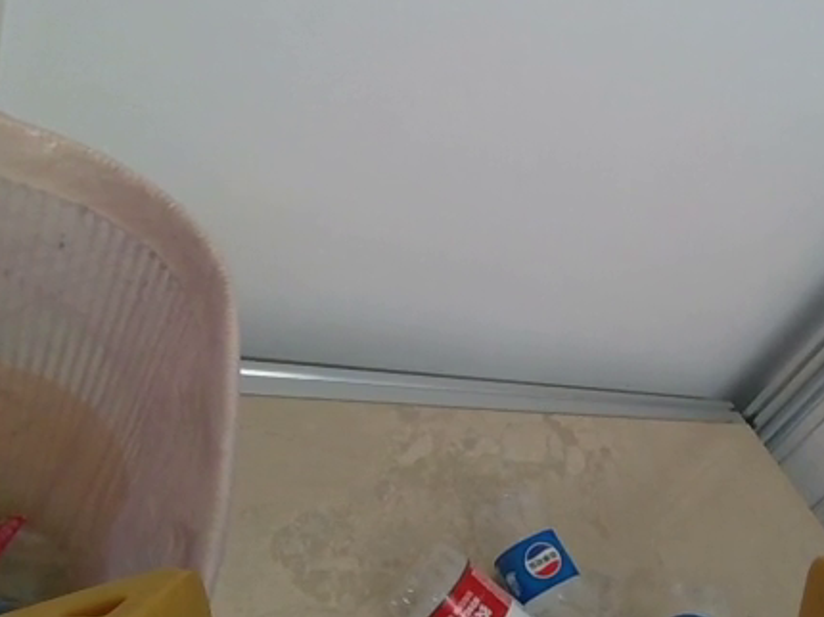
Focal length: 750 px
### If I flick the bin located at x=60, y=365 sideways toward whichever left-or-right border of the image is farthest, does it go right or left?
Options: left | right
right

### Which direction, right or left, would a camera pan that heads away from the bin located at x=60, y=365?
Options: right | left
right

